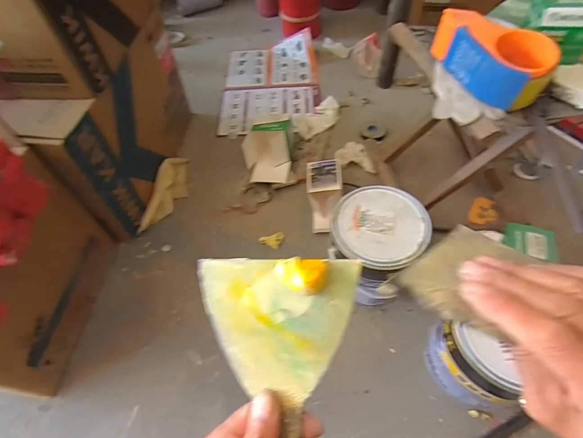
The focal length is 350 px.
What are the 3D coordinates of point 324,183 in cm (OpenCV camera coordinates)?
(6.9, -7.5, 73.3)

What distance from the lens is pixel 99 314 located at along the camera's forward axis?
675 millimetres

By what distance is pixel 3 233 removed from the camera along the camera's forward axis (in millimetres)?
389

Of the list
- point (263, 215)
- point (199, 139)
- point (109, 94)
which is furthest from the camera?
point (199, 139)

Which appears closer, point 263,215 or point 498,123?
point 498,123

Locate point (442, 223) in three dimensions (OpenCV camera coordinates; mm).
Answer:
(328, 10, 765)

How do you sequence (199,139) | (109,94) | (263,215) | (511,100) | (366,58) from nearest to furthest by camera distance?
1. (511,100)
2. (109,94)
3. (263,215)
4. (199,139)
5. (366,58)

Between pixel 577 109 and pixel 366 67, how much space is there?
25.73 inches

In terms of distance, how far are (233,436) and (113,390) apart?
46.4cm

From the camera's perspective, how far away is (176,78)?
2.787 ft

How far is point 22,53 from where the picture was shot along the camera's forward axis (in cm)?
50.2

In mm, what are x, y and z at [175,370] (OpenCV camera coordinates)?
(-207, 268, 625)

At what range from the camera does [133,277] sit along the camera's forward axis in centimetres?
70.8

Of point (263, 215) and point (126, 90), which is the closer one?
point (126, 90)

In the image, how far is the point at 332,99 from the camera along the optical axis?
968 mm

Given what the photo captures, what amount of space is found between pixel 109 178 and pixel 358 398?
574 mm

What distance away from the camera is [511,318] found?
19.2 centimetres

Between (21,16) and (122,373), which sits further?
(122,373)

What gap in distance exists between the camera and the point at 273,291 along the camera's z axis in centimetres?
26.3

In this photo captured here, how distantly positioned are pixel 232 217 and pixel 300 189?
16.6 cm

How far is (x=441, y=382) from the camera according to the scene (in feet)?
1.857

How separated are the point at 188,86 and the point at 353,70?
1.593 ft

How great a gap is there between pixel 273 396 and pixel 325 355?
0.157 ft
